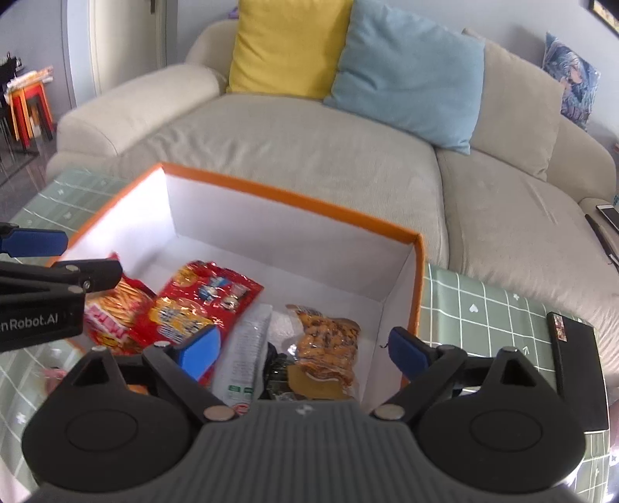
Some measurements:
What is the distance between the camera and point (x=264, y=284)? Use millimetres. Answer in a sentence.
From the viewpoint of this photo, point (x=264, y=284) is 327 mm away.
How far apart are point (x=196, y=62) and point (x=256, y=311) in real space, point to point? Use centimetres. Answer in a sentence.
The straight-line distance between point (x=196, y=62) and point (x=256, y=311) is 106.8 cm.
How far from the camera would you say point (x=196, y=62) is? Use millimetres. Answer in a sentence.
From the lens, point (x=196, y=62) is about 871 mm away.
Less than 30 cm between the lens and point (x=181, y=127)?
no
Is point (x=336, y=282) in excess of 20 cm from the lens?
yes
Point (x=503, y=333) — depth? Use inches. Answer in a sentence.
The camera is separated from point (x=503, y=333) by 12.5 in.
